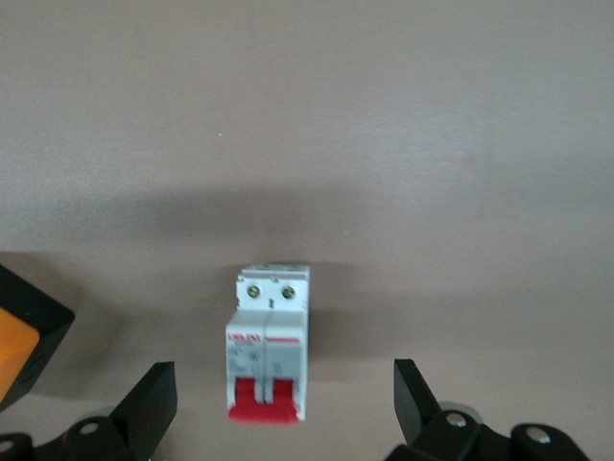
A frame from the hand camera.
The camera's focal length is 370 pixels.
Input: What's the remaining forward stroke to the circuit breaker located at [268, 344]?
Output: The circuit breaker located at [268, 344] is 0.011 m ahead.
